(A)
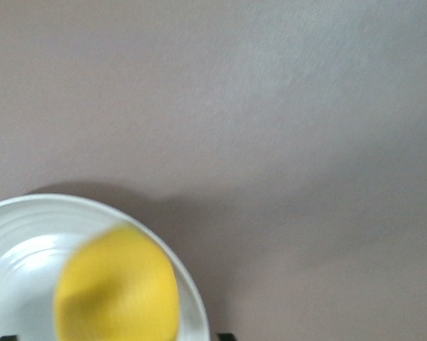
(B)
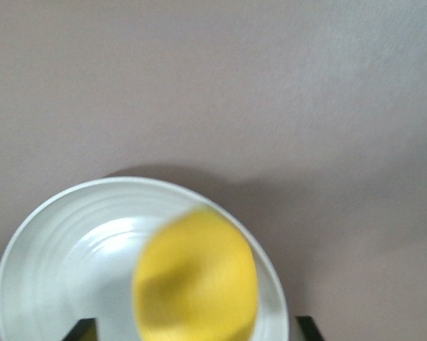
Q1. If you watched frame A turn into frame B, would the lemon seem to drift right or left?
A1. right

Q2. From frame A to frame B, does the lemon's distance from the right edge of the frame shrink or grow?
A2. shrink

